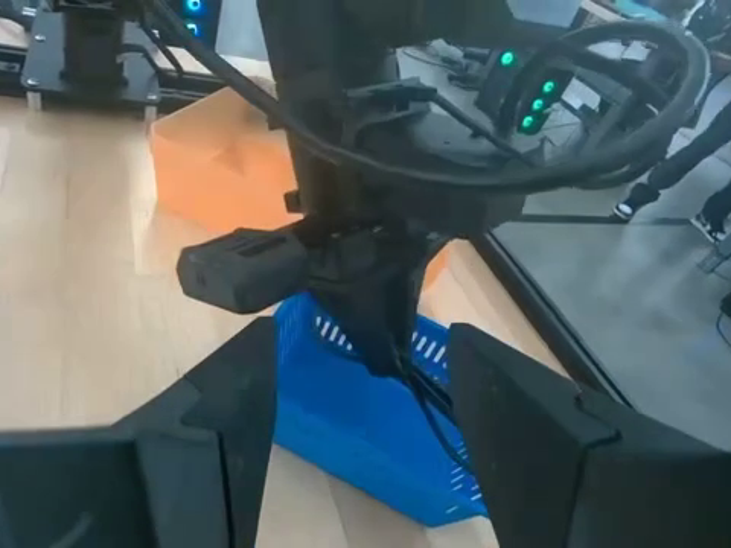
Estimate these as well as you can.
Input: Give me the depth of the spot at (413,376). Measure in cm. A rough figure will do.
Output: 27 cm
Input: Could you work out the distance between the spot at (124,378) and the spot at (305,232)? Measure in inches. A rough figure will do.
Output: 7 in
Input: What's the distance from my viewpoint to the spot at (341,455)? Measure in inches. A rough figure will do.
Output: 10 in
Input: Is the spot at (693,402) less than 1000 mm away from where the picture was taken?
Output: no
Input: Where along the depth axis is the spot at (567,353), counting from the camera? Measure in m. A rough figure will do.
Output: 0.44 m
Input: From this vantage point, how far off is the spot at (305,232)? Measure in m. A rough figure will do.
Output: 0.20 m
